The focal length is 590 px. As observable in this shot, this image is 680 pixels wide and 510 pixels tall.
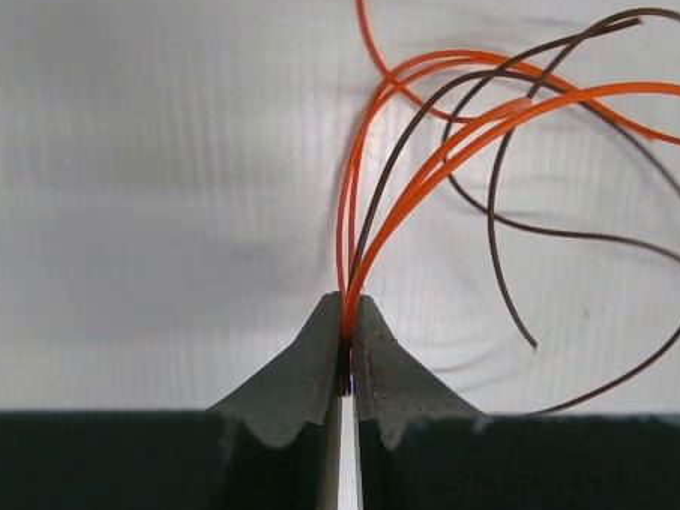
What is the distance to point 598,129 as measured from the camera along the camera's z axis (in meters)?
0.196

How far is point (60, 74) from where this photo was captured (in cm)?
16.2

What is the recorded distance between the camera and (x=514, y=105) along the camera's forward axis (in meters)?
0.187

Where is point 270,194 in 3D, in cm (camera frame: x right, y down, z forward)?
(-2.1, -1.9, 18.0)

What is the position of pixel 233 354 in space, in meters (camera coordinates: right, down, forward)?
(-0.034, 0.032, 0.190)

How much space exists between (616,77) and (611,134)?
0.062 ft

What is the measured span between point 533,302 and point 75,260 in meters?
0.150

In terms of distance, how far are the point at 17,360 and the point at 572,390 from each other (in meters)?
0.188

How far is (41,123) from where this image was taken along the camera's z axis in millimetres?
164

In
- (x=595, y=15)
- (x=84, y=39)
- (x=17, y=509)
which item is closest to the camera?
(x=17, y=509)

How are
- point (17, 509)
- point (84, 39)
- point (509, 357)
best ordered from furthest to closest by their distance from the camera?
point (509, 357) → point (84, 39) → point (17, 509)

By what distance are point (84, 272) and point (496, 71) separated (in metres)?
0.141

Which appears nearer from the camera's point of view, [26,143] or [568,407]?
[26,143]

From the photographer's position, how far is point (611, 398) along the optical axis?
222 mm

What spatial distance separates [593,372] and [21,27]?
8.55 inches

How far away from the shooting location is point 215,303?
0.185m

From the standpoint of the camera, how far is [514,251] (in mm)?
200

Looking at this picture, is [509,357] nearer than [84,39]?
No

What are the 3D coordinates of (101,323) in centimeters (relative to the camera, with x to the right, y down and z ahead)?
(-7.2, 2.1, 18.0)

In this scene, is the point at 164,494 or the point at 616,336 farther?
the point at 616,336

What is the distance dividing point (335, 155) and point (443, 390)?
109mm

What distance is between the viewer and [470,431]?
3.2cm

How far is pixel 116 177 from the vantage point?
0.560 ft
